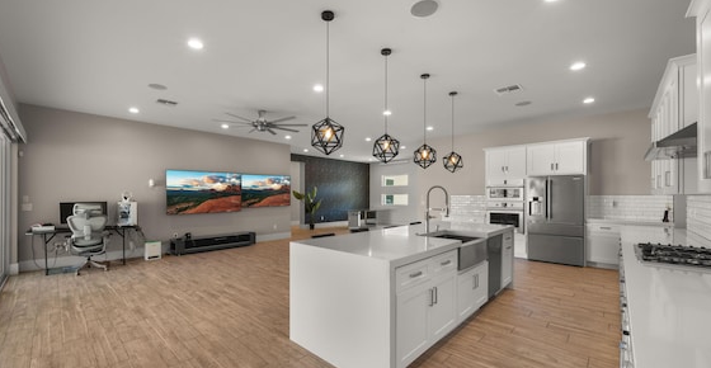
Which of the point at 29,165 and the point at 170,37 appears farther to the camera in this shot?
the point at 29,165

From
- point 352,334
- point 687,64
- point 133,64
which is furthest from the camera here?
point 133,64

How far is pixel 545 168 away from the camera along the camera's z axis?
599cm

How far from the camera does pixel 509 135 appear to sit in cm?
688

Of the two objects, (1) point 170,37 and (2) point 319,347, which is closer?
(2) point 319,347

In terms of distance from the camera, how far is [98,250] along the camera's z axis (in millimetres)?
4810

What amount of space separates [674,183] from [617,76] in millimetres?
1936

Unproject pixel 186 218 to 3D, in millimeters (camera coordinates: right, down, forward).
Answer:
(-3868, 797, 6627)

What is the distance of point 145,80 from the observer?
3952 mm

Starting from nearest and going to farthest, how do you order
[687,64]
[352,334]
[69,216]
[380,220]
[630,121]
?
[352,334]
[687,64]
[69,216]
[630,121]
[380,220]

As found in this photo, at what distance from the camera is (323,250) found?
2283mm

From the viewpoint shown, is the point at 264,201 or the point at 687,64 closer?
the point at 687,64

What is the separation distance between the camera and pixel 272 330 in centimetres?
280

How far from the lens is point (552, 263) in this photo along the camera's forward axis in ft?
18.8

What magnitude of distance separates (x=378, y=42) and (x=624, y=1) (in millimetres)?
1956

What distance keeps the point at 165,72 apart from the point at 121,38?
0.83 metres

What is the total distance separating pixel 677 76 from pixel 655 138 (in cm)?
160

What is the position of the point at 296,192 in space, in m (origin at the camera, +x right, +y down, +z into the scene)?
(-2.13, 0.30, 10.56)

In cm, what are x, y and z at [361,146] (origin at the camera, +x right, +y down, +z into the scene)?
(13, -113, 930)

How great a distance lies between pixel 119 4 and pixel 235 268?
4.00 m

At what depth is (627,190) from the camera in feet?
18.7

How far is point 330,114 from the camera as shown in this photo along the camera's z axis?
5.76 m

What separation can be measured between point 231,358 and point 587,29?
4225 millimetres
